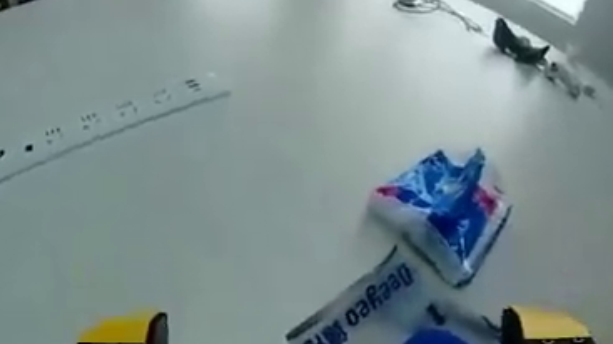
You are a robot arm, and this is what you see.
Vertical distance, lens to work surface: 21.1 cm
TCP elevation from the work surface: 9.3 cm
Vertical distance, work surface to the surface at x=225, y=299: 0.0 cm
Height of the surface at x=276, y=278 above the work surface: 0.0 cm
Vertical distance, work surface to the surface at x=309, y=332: 1.6 cm
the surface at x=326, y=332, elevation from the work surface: 1.5 cm
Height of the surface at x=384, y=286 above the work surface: 2.1 cm
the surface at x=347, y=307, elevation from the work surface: 1.9 cm
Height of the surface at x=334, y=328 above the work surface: 1.5 cm
